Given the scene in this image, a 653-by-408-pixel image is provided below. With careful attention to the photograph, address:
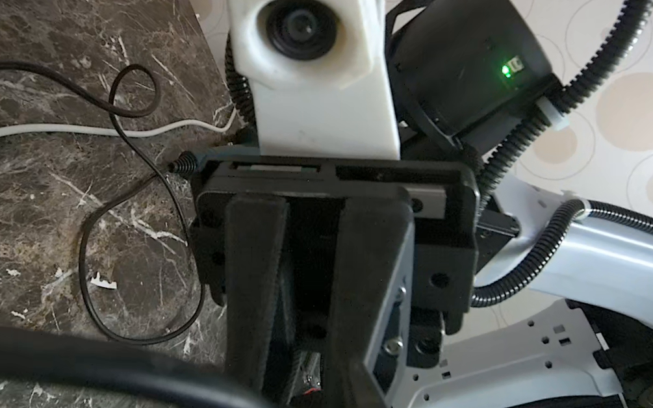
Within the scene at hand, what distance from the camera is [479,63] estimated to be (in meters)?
0.190

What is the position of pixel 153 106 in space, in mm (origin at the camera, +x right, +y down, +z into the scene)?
(-205, -108, 486)

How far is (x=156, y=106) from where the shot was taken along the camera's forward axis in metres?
0.497

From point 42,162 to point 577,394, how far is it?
1.540ft

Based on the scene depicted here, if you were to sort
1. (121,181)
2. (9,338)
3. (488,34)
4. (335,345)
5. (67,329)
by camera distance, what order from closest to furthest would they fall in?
(9,338)
(335,345)
(488,34)
(67,329)
(121,181)

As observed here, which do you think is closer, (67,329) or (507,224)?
(507,224)

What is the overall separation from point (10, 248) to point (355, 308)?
0.285 meters

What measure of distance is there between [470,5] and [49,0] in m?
0.400

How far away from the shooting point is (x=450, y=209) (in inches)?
6.10

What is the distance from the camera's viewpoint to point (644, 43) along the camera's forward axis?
2.089ft

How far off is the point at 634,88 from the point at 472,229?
648mm

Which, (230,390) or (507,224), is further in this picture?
(507,224)

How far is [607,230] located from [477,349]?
0.584 feet

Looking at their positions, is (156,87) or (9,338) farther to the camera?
(156,87)

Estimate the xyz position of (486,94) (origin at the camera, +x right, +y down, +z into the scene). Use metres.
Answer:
(0.069, -0.046, 0.196)

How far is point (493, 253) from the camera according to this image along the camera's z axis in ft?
0.873

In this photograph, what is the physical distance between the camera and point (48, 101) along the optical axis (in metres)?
0.350

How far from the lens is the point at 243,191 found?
140mm

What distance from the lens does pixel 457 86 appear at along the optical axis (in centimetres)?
19.6

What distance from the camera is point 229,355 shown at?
107 millimetres

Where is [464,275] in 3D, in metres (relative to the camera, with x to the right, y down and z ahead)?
(0.047, 0.022, 0.164)

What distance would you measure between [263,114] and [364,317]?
0.218 ft

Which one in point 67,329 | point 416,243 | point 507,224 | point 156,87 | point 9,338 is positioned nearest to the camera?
point 9,338
